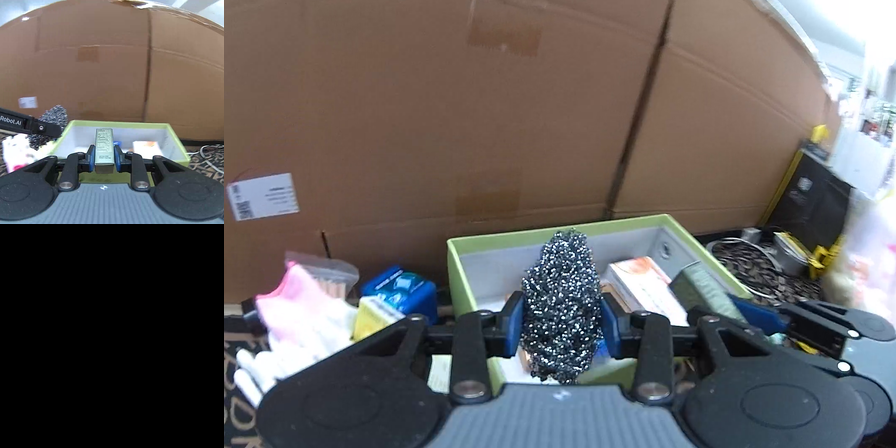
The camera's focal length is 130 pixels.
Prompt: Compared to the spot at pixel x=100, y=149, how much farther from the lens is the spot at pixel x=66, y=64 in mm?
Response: Relative to the spot at pixel x=100, y=149, the spot at pixel x=66, y=64 is further back by 221 millimetres.

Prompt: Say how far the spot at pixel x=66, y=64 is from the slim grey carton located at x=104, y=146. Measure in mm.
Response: The 3D distance between the spot at pixel x=66, y=64 and the slim grey carton located at x=104, y=146 comes to 304 millimetres.

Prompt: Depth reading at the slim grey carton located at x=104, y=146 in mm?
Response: The slim grey carton located at x=104, y=146 is at a depth of 121 millimetres.

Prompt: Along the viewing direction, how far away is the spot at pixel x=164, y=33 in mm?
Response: The camera is separated from the spot at pixel x=164, y=33 by 291 millimetres.

